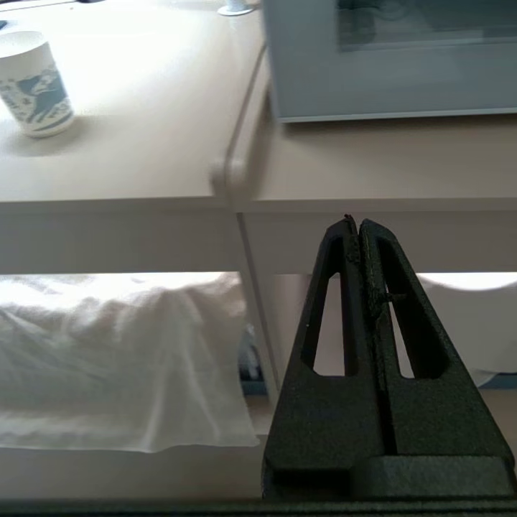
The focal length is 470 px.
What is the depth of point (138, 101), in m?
0.530
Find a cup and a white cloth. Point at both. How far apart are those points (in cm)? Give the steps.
Cup: at (12, 56), depth ≈ 42.4 cm
White cloth: at (63, 361), depth ≈ 75.7 cm
Gap in the image plane ≈ 37.6 cm
Depth gap = 75.7 - 42.4 = 33.3 cm
Total distance = √(gap in the image plane² + depth gap²) = √(37.6² + 33.3²) = 50.2 cm
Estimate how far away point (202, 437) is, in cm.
76.0
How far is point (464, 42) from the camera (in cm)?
40.4
